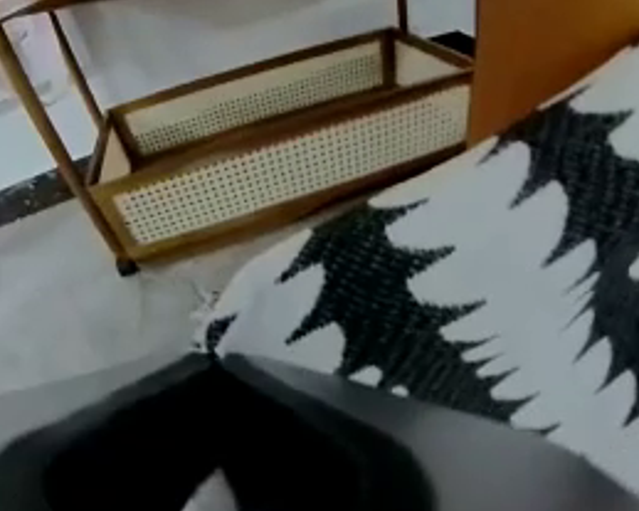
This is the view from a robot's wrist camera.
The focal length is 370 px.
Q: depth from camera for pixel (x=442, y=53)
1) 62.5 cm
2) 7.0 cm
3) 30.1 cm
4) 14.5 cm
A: 1
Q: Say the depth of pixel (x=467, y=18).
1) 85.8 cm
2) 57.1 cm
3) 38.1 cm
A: 1
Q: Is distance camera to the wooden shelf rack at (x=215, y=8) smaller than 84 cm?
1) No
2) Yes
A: 2
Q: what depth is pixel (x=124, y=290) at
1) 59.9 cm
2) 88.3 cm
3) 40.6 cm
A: 1
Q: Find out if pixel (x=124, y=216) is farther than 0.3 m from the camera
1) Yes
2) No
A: 1
